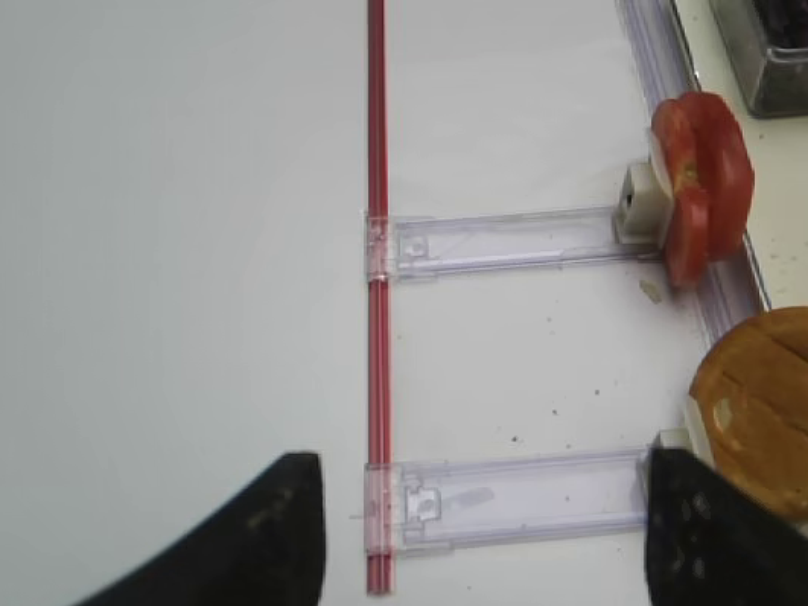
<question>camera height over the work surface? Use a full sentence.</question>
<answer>The lens's height over the work surface is 32.2 cm.</answer>
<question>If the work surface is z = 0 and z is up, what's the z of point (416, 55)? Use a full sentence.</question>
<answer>Point (416, 55) is 0.0 cm above the work surface.</answer>
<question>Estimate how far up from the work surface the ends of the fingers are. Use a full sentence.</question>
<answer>The tool tip's height over the work surface is 20.3 cm.</answer>
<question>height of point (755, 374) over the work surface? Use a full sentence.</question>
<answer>Point (755, 374) is 4.2 cm above the work surface.</answer>
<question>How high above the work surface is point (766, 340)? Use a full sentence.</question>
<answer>Measured up from the work surface, point (766, 340) is at 4.7 cm.</answer>
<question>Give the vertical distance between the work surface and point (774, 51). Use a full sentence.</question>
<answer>Measured up from the work surface, point (774, 51) is at 4.7 cm.</answer>
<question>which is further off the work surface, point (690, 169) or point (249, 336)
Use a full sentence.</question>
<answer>The one that's higher is point (690, 169).</answer>
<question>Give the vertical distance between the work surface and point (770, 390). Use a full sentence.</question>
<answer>Point (770, 390) is 4.5 cm above the work surface.</answer>
